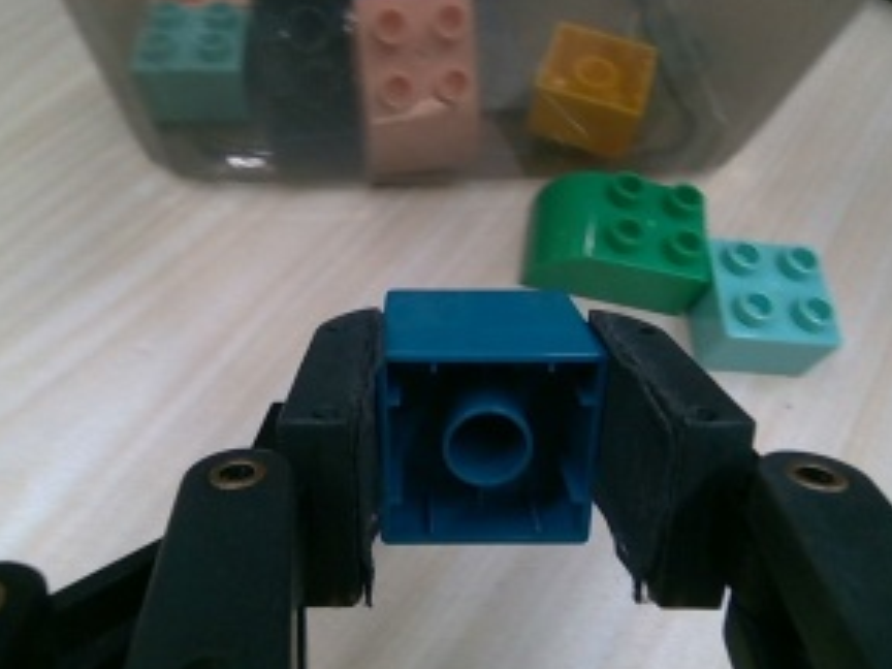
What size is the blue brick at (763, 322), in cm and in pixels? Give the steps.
Physical size: about 3.5 cm
Endpoints: (760, 369), (769, 246)
Size in pixels = sqrt((769 - 760)^2 + (369 - 246)^2) = 123 px
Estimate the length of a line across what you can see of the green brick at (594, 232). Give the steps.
Physical size: about 5.1 cm
Endpoints: (531, 220), (707, 254)
Size in pixels = sqrt((707 - 531)^2 + (254 - 220)^2) = 179 px
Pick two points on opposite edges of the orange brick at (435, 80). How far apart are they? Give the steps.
Physical size: about 2.9 cm
Endpoints: (362, 86), (476, 78)
Size in pixels = sqrt((476 - 362)^2 + (86 - 78)^2) = 114 px
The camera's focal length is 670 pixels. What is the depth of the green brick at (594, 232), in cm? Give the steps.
Depth = focal length * physical size / size in pixels = 670 * 5.1 / 179 = 19.1 cm
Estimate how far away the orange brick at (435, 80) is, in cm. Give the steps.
Depth = focal length * physical size / size in pixels = 670 * 2.9 / 114 = 17.0 cm
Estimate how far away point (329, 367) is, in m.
0.087
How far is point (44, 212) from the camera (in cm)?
19.7
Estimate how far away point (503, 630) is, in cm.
15.1
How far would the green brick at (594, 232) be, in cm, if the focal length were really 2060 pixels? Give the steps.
Depth = focal length * physical size / size in pixels = 2060 * 5.1 / 179 = 58.7 cm
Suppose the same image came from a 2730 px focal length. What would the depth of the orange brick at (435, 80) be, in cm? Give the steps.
Depth = focal length * physical size / size in pixels = 2730 * 2.9 / 114 = 69.4 cm
